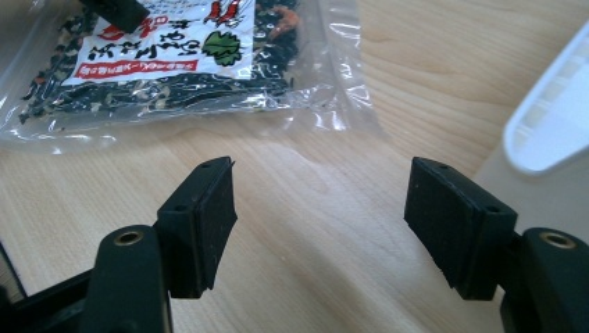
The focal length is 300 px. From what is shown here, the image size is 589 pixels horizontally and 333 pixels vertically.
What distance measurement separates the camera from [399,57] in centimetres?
21.3

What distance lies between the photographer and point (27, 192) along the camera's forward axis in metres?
0.164

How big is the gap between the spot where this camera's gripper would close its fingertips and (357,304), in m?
0.060

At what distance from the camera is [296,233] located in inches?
5.84

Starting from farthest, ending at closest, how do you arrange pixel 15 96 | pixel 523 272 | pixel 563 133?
pixel 15 96 > pixel 563 133 > pixel 523 272

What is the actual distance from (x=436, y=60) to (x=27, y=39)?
30.8 centimetres

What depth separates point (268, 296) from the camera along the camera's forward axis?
134 millimetres

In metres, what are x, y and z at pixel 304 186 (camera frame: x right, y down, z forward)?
(0.006, 0.011, 0.162)

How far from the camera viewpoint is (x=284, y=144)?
17.6cm

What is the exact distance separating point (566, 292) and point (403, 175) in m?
0.115

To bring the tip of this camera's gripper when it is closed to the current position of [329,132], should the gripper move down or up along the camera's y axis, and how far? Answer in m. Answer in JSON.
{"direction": "up", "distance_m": 0.027}

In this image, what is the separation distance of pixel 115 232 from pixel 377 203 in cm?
12.1

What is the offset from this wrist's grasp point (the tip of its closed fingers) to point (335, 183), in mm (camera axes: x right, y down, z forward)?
(13, 3, 50)

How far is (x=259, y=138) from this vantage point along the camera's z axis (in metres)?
0.179

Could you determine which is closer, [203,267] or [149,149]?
[203,267]

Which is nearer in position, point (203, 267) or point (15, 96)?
point (203, 267)

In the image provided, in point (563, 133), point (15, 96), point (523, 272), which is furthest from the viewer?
point (15, 96)

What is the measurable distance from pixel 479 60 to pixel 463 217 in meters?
0.185

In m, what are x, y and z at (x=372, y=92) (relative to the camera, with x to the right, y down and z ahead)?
(0.051, -0.048, 0.196)

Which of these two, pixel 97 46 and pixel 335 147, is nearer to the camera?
pixel 335 147

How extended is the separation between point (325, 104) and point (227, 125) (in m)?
0.063

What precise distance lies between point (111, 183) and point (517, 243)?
18.0 cm

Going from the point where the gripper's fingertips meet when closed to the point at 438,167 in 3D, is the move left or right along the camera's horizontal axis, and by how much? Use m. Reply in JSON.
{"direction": "right", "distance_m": 0.034}

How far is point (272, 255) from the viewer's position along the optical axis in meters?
0.143

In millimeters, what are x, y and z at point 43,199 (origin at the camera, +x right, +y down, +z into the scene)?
(-135, 18, 162)

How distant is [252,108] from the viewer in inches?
7.42

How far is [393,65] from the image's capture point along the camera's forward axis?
0.208 metres
